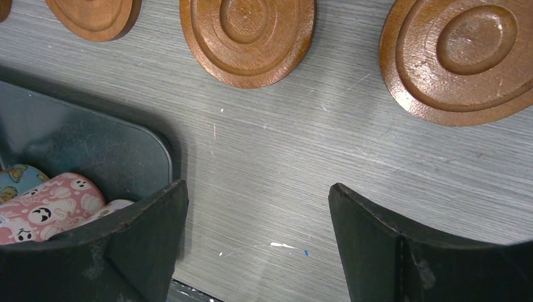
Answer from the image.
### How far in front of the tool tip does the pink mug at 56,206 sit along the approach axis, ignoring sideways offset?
~7.6 cm.

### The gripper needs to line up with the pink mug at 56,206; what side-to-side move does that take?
Left: 24.2 cm.

